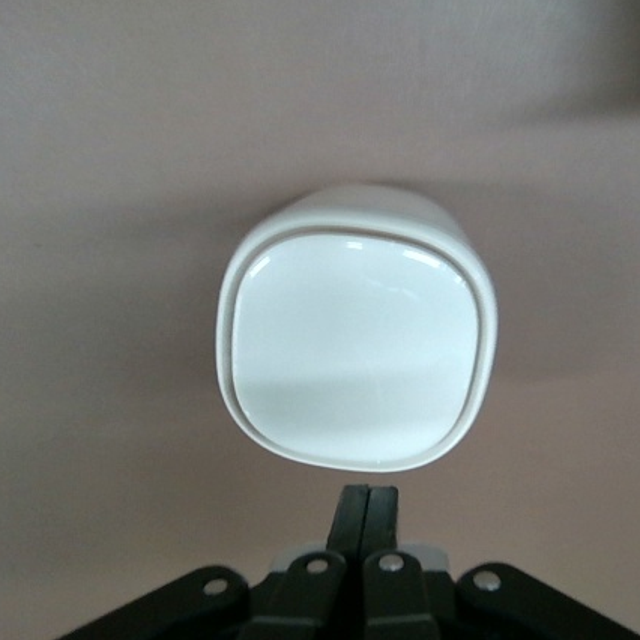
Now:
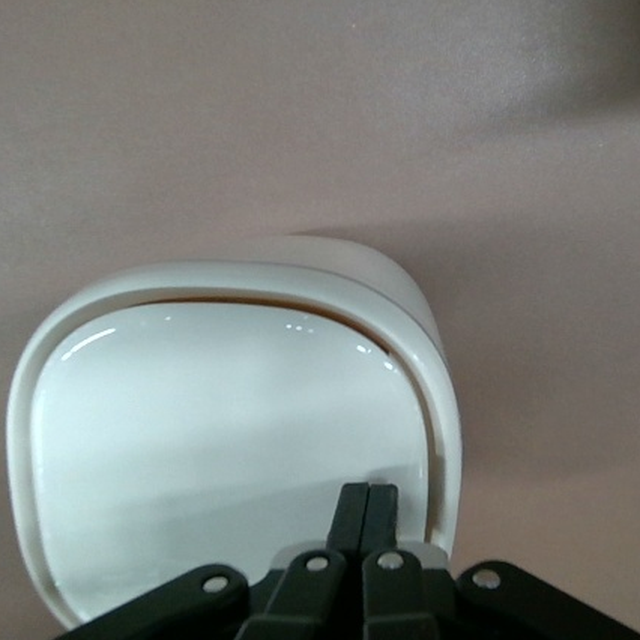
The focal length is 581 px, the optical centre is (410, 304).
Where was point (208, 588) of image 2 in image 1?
on the gripper
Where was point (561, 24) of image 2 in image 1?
[587, 45]
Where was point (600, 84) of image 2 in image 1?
[610, 93]
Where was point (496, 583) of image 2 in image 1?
on the gripper
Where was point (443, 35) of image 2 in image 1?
[499, 44]
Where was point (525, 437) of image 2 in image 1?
[522, 349]
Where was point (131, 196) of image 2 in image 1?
[249, 142]
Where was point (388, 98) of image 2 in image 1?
[452, 87]
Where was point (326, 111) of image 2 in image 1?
[405, 93]
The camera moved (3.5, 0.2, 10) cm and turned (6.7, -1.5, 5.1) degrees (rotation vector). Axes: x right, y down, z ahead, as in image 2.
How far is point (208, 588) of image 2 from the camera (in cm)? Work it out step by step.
Match in image 1: it moves with the camera, so can't triangulate
Depth ≈ 10.1 cm
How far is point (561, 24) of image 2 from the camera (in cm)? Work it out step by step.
Match in image 1: (587, 45)
Lens distortion: small
With the camera's turn undone = (587, 45) rotated by (-6.7, 1.5, -5.1) degrees = (575, 107)
Shift in y = 107 − 24 = 83 px
Pixels from centre = 107 − 304 = -197 px
Depth = (focal length × move down − pixels from centre × move ahead) / shift = (581 × 0.2 − (-197) × 10) / 83 = (116.2 − (-1970)) / 83 = 2086.2 / 83 = 25.1 cm
